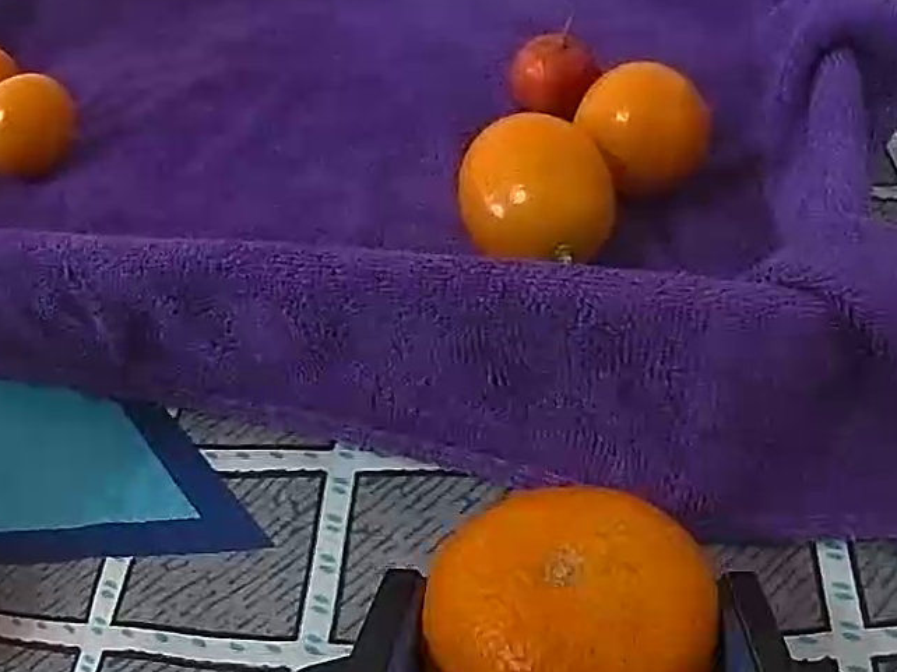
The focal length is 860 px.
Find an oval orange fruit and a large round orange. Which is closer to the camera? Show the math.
Oval orange fruit: at (642, 115), depth ≈ 17.8 cm
Large round orange: at (572, 607), depth ≈ 10.0 cm
Comparison: 10.0 < 17.8
Answer: large round orange
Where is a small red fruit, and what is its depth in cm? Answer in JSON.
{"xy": [549, 70], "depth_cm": 21.0}
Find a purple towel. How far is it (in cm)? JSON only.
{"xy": [766, 361], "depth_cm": 12.5}
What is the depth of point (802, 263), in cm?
12.8
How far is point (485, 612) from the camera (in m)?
0.101
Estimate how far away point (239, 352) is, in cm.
14.8
